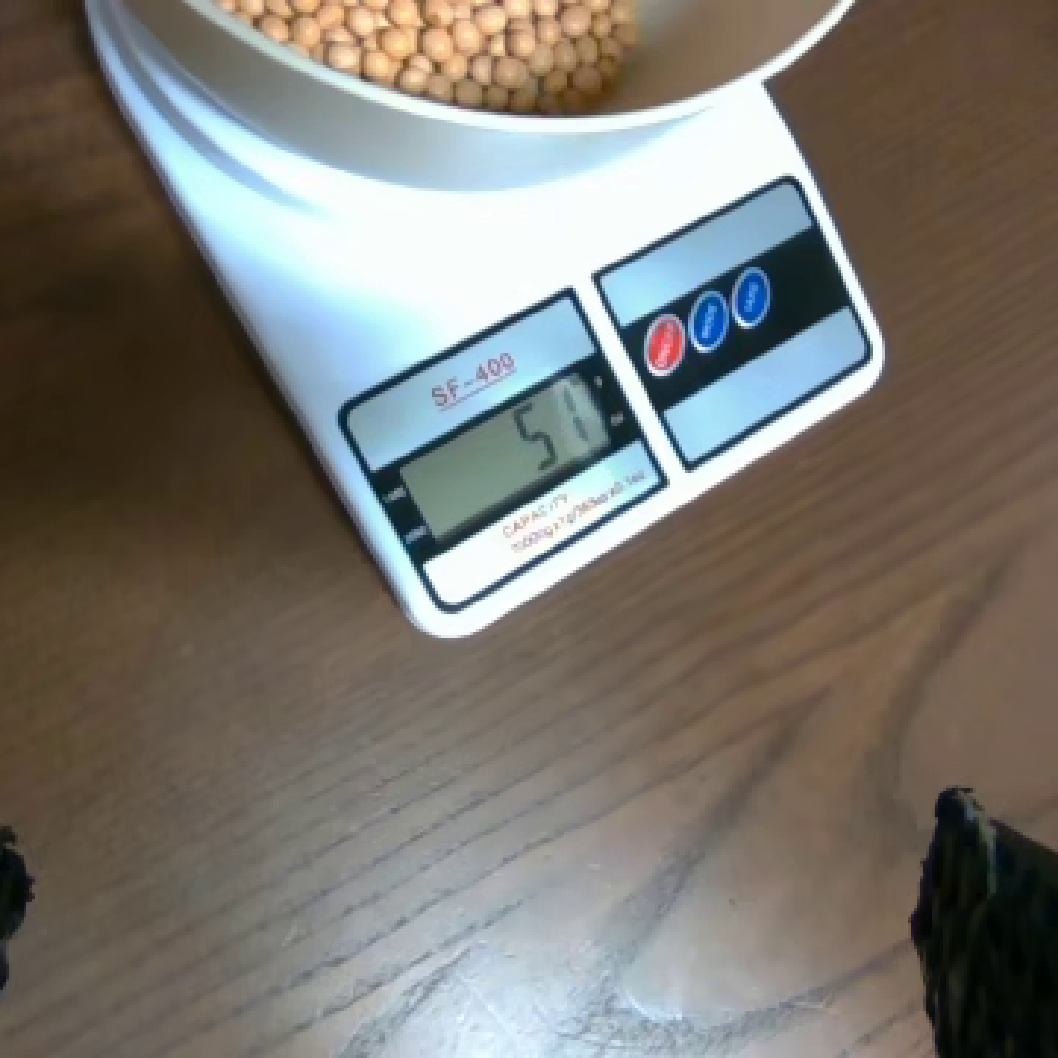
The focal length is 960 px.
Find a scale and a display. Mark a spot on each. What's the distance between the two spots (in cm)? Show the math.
Scale: at (551, 348), depth: about 23.2 cm
Display: at (539, 439), depth: about 23.1 cm
Gap across the image: about 2.2 cm
Depth gap = 23.2 - 23.1 = 0.1 cm
Total distance = sqrt(gap across the image^2 + depth gap^2) = sqrt(2.2^2 + 0.1^2) = 2.2 cm
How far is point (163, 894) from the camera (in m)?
0.215
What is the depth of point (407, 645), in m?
0.235
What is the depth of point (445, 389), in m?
0.223
